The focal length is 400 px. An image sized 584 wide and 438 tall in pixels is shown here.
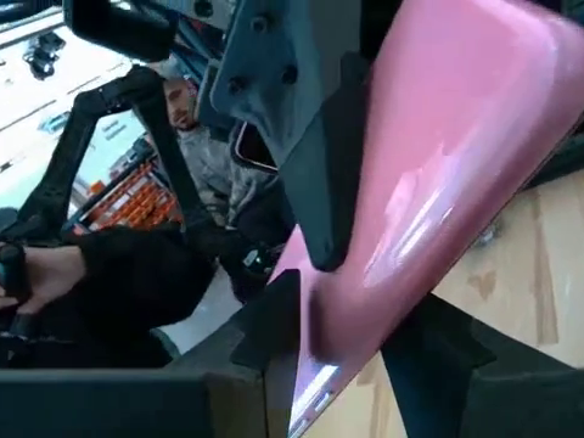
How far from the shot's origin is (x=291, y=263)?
0.122m

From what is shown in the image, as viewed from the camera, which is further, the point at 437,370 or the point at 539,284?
the point at 539,284

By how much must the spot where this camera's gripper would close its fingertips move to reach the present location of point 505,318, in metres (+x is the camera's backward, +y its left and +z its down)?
(-0.200, -0.156, 0.059)

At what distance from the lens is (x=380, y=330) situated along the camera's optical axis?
84mm

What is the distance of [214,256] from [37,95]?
3.354m

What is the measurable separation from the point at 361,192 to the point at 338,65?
0.032m

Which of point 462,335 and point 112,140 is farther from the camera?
point 112,140

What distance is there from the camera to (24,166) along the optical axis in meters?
3.206

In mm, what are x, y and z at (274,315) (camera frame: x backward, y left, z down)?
(-75, 3, 18)

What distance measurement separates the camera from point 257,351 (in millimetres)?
62

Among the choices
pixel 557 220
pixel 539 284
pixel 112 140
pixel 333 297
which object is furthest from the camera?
pixel 112 140

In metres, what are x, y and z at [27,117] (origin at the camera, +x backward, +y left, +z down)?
(-3.199, 2.102, -0.808)

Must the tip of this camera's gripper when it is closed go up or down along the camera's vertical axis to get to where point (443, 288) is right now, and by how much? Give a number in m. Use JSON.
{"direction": "down", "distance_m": 0.049}

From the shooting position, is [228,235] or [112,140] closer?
[228,235]

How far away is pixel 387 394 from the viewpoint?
13.18 inches

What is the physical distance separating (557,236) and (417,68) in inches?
12.85

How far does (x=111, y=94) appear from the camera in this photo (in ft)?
1.925

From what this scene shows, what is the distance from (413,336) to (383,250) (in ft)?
0.059

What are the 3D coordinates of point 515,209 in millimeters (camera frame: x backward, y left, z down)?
(-392, -225, -9)

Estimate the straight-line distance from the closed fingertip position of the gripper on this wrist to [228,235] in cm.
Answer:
57.7

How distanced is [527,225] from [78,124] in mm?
589

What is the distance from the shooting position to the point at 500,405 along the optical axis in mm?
50

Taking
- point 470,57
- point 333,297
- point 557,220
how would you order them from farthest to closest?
point 557,220 > point 333,297 > point 470,57

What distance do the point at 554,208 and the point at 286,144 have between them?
0.348 meters

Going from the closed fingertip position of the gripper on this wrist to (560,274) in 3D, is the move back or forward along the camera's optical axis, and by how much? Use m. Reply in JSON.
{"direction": "forward", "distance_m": 0.194}

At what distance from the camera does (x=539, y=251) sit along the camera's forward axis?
33.4 cm

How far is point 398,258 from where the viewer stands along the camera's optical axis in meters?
0.075
